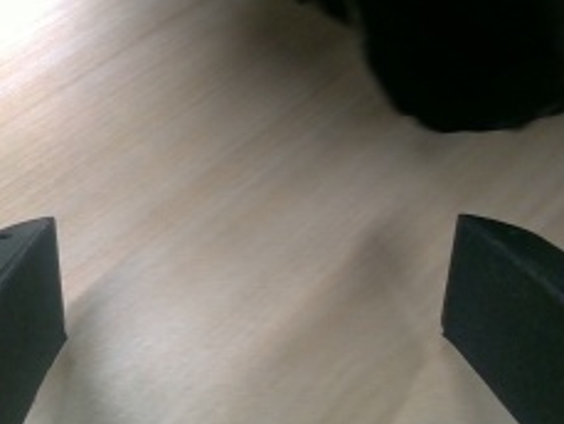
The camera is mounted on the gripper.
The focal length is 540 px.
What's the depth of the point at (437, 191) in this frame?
The camera is separated from the point at (437, 191) by 0.140 meters.
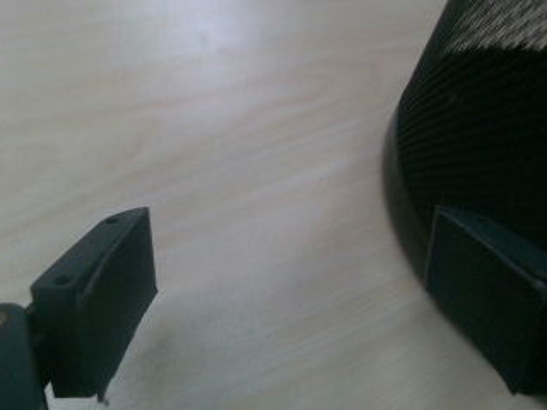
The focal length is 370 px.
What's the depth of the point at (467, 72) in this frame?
The camera is separated from the point at (467, 72) by 0.121 meters.
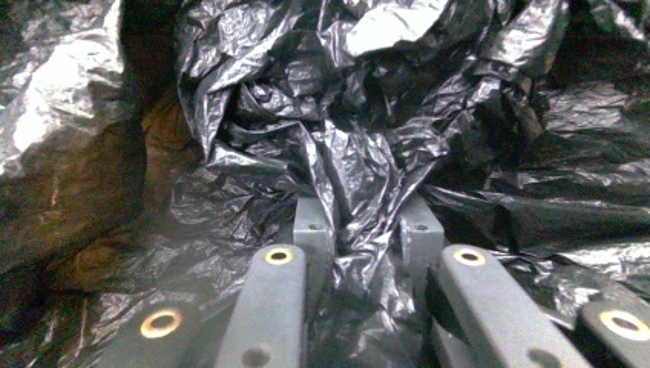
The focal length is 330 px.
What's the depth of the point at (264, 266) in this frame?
The camera is separated from the point at (264, 266) by 0.075 meters.
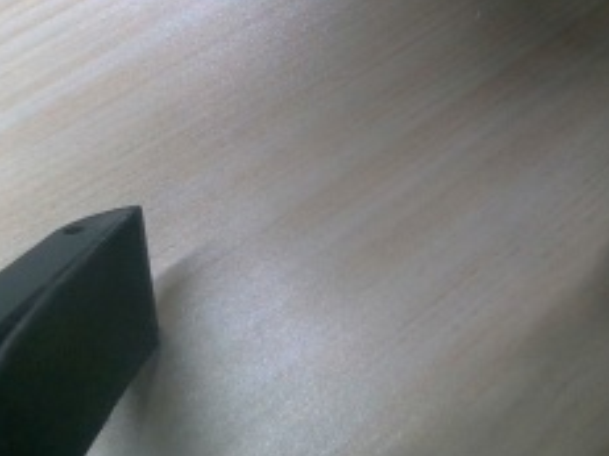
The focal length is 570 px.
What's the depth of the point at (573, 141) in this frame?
The camera is separated from the point at (573, 141) by 0.113 meters.
